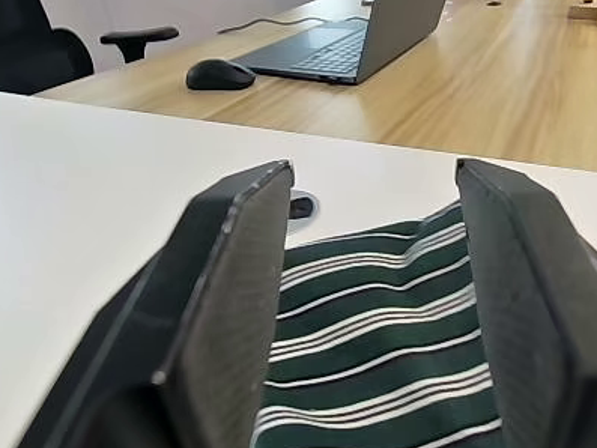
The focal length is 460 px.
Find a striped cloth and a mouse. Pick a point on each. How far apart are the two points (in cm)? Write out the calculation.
Striped cloth: pixel (378, 412), depth ≈ 18.5 cm
Mouse: pixel (211, 74), depth ≈ 62.2 cm
Difference in the image plane ≈ 30.7 cm
Depth difference = 62.2 - 18.5 = 43.7 cm
Total distance = sqrt(difference in the image plane^2 + depth difference^2) = sqrt(30.7^2 + 43.7^2) = 53.4 cm
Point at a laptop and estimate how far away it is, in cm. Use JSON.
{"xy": [342, 51], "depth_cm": 72.5}
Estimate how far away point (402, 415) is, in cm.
18.2
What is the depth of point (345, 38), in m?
0.803
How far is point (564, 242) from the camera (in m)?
0.065
